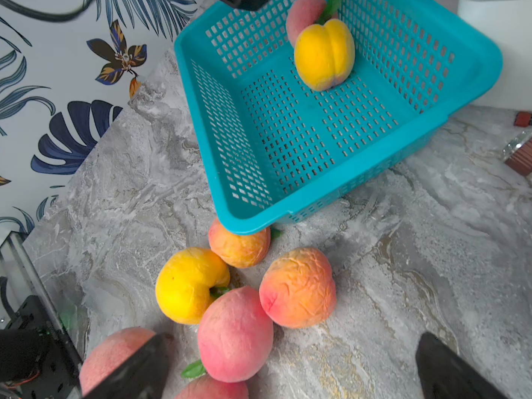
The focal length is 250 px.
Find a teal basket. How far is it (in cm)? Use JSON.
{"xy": [292, 144], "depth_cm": 36.5}
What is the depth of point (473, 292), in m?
0.23
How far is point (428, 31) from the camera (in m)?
0.24
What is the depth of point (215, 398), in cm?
22.2
